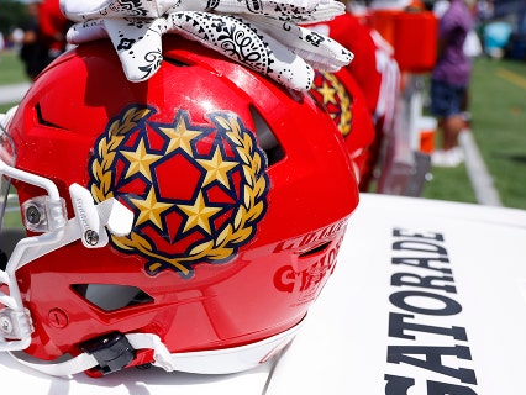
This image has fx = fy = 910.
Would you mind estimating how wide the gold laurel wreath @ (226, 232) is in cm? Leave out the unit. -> 13.3
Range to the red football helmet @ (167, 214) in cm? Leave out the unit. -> 67.4
